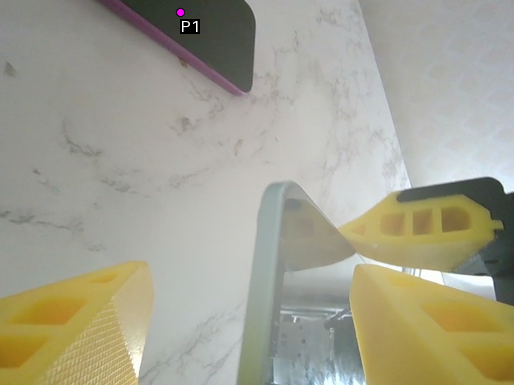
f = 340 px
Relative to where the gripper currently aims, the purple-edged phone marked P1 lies 1.6 in left and 2.3 in up.
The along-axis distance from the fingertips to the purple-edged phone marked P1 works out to 5.1 in.
